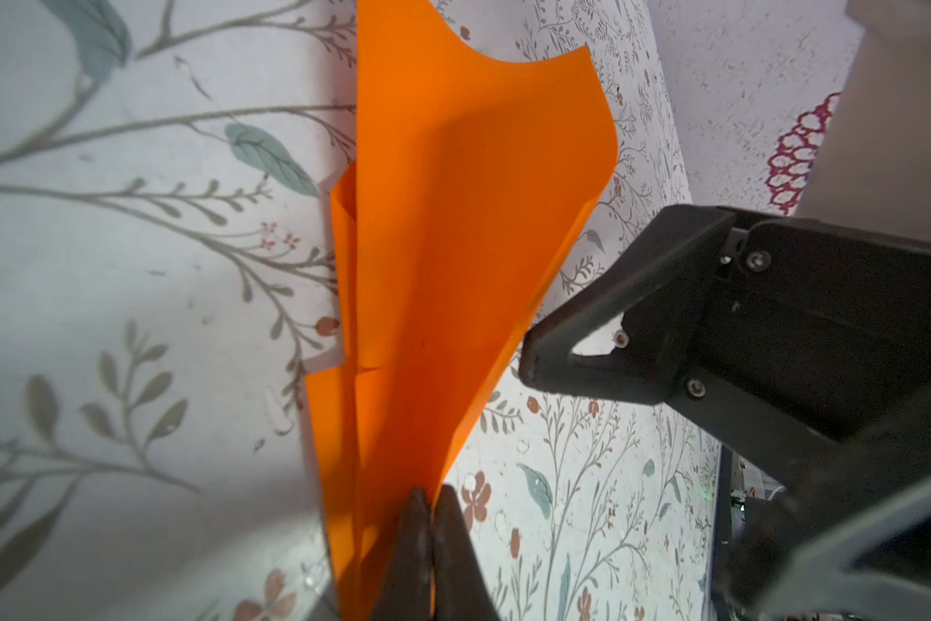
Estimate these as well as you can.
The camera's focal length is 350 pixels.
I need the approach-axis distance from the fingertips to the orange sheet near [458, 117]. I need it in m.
0.069
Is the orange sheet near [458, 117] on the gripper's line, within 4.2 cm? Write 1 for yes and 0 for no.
0
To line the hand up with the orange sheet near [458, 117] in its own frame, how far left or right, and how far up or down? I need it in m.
0.010 right; 0.089 up
